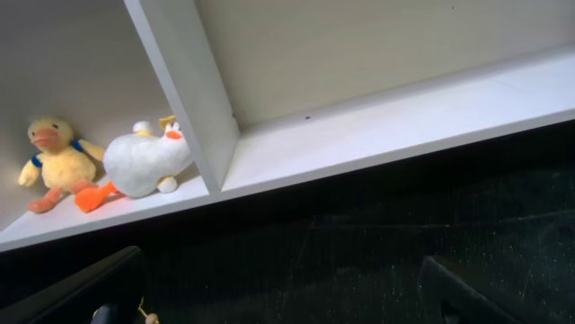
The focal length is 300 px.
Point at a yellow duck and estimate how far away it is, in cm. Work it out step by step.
Location: (63, 162)
Opposite edges: (53, 206), (69, 125)
Size in the image = √((69 − 53)² + (206 − 125)²) = 83 px
Physical size ≈ 11.8 cm
Distance = focal length × physical size ÷ size in the image = 300 × 11.8 ÷ 83 = 42.7 cm
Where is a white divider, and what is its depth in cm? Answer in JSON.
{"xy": [166, 18], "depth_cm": 29.2}
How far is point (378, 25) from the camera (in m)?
0.438
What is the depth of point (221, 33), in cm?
42.6
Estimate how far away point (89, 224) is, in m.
0.338
